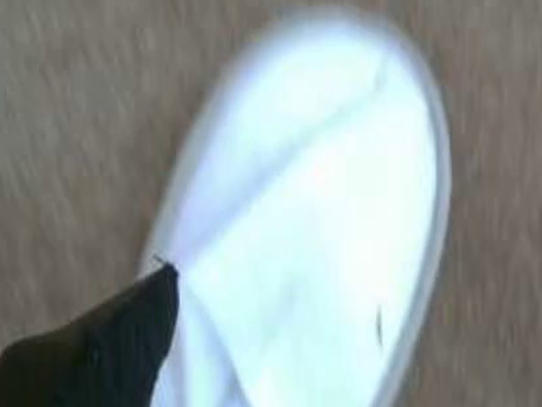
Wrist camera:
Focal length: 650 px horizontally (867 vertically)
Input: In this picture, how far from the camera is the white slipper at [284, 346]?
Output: It's 247 millimeters away.
